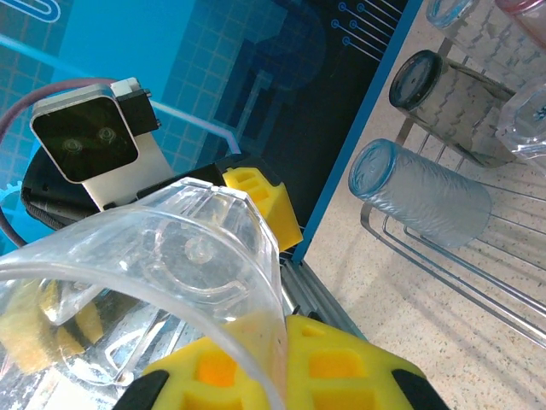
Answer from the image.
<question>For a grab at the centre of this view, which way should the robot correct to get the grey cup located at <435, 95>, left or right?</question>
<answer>Right.</answer>
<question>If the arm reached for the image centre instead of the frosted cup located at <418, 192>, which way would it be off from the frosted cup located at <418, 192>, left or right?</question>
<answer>Left.</answer>
